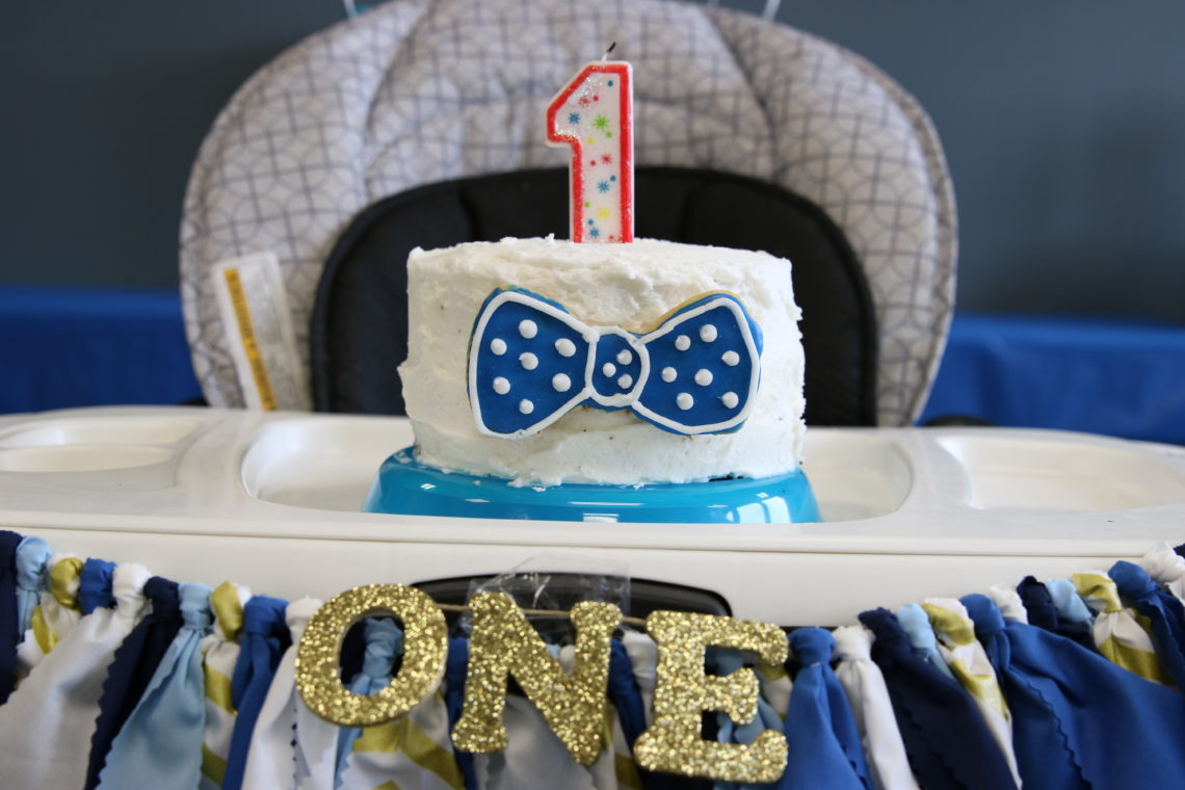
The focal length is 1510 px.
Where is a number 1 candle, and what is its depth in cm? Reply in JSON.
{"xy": [598, 150], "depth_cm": 57.9}
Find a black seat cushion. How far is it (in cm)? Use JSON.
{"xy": [543, 210], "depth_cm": 82.8}
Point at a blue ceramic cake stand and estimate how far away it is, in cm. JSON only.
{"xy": [588, 498], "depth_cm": 52.6}
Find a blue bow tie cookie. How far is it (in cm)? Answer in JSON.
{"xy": [612, 366], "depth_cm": 51.7}
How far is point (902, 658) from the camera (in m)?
0.476
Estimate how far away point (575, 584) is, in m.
0.483
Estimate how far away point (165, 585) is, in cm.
48.8
